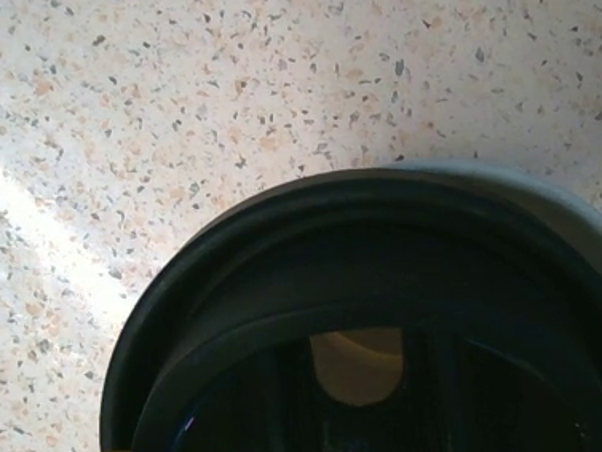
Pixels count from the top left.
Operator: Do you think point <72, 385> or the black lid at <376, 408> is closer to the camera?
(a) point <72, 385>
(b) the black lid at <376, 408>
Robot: (b) the black lid at <376, 408>
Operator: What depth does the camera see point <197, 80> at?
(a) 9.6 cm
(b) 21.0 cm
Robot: (b) 21.0 cm
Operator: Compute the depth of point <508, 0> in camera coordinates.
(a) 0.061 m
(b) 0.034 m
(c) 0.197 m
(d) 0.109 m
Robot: (c) 0.197 m
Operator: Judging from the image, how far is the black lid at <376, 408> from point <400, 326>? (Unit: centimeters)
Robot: 1.7 cm
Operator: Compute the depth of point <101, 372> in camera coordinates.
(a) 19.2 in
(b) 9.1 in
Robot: (b) 9.1 in
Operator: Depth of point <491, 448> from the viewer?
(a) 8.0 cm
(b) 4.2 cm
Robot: (a) 8.0 cm
